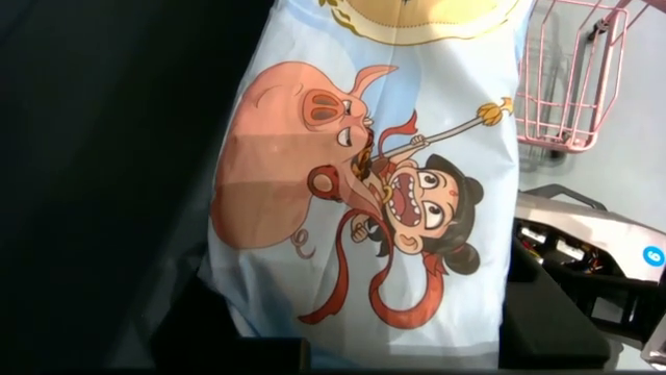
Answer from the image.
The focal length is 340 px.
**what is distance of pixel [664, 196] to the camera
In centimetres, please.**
87.8 cm.

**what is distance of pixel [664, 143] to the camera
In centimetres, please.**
87.5 cm.

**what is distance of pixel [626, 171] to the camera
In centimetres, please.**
89.0 cm.

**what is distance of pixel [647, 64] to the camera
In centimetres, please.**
89.8 cm.

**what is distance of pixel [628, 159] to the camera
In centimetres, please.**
88.6 cm.

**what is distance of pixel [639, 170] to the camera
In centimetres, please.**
88.9 cm.

